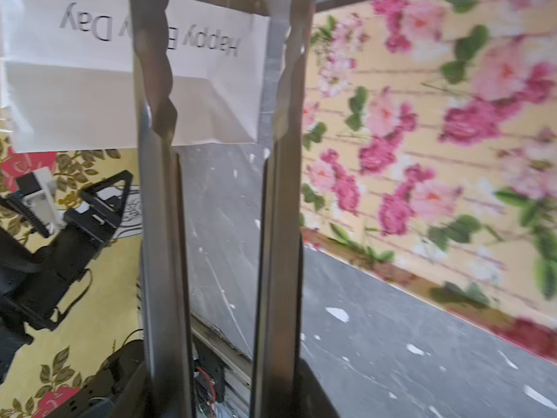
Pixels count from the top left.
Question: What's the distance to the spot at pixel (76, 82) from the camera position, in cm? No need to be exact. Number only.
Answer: 26

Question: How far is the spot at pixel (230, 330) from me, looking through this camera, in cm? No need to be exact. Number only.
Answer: 55

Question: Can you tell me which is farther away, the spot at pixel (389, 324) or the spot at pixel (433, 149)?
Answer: spot at pixel (389, 324)

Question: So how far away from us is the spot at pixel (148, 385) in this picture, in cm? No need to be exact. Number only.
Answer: 8

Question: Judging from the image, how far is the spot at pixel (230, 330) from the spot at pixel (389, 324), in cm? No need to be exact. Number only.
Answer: 29

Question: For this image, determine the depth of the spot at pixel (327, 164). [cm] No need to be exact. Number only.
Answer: 35

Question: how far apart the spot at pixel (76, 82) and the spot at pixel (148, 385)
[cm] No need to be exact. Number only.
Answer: 28

